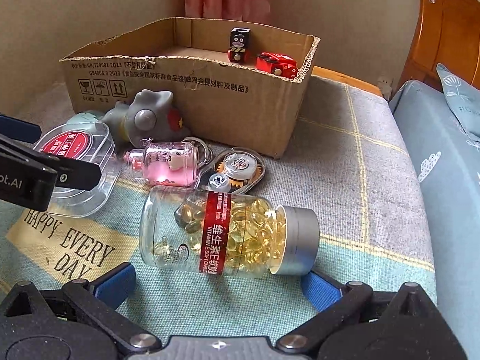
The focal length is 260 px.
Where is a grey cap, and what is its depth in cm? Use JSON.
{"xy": [303, 223], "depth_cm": 11.7}
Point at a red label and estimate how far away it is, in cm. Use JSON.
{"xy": [219, 202], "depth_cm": 11.8}
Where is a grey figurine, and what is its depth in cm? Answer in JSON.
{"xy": [152, 116], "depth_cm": 18.5}
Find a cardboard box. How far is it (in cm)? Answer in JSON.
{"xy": [232, 104], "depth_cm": 18.9}
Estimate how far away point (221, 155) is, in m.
0.20
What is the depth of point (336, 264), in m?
0.16
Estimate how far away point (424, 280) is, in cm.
14.5
